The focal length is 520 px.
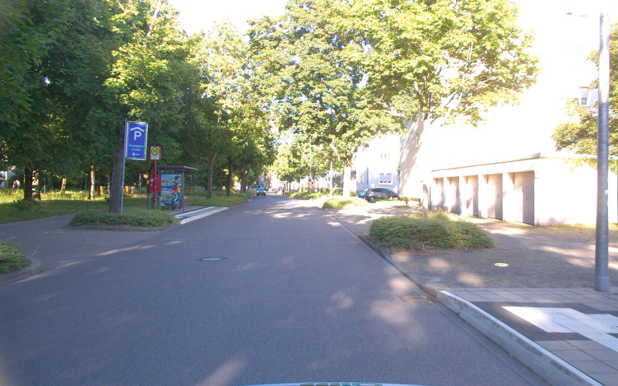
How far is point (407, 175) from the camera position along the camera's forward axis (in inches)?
1880

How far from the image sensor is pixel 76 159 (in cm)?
2405

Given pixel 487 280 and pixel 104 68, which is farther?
pixel 104 68

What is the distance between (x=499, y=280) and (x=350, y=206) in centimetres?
2734

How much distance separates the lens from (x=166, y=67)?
18.3 m

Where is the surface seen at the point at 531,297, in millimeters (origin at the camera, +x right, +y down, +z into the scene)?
(3131, 1473, 7497)

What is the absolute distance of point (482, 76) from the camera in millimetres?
14531

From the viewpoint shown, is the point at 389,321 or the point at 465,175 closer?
the point at 389,321

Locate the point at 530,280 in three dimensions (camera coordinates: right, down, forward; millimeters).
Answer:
(3774, 1494, 9047)

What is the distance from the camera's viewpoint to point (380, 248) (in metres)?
13.3

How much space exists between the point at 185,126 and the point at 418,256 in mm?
31789

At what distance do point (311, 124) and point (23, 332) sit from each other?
35.0 meters

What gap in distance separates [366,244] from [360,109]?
82.8 feet

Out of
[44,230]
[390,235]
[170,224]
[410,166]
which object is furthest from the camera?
[410,166]

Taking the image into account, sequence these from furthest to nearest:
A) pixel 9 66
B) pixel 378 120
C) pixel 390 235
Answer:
pixel 378 120, pixel 390 235, pixel 9 66

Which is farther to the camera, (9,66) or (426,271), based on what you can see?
(426,271)

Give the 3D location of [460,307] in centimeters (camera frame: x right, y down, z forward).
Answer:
(196, 149, 695)

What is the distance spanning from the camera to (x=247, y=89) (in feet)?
149

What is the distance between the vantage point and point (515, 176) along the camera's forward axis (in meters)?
20.7

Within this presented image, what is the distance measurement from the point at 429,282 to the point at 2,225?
16.4 meters

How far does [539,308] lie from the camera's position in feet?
22.0

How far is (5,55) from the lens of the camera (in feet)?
28.5

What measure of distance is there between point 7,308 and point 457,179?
2463 centimetres
